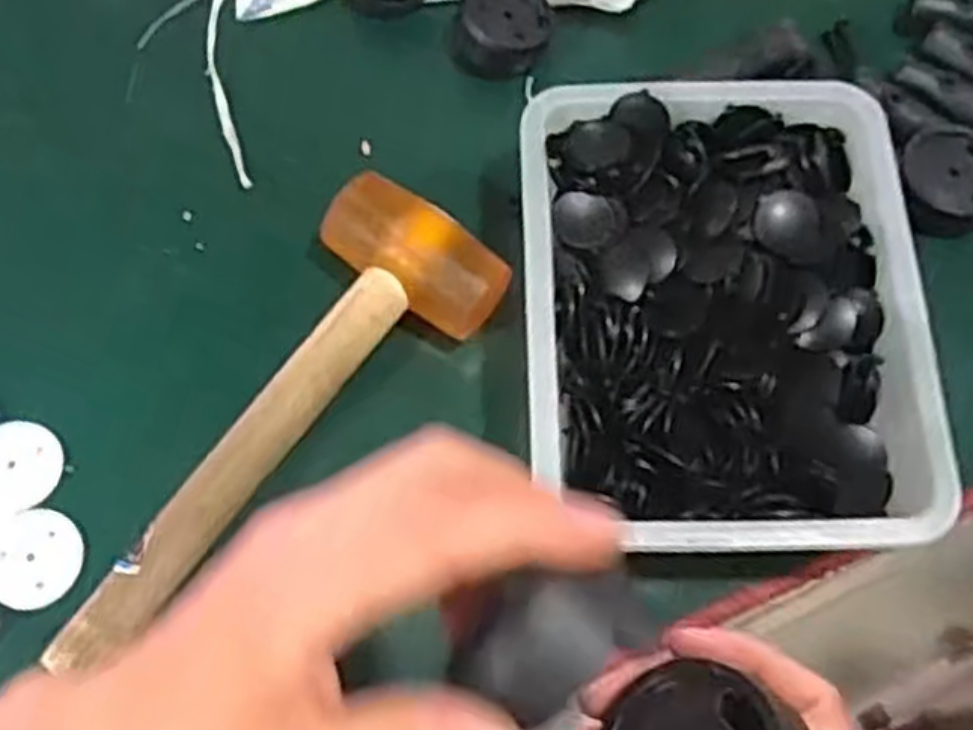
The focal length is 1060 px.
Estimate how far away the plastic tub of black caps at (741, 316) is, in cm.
51.9
